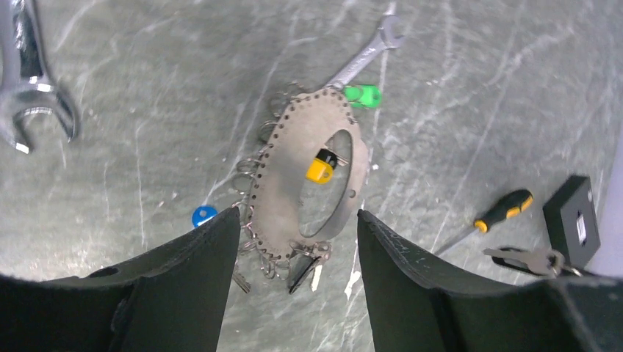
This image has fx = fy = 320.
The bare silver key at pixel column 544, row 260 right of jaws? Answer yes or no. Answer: yes
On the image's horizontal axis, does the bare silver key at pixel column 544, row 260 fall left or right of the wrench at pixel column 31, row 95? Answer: right
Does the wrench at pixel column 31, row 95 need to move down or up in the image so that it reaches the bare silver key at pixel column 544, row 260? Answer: down
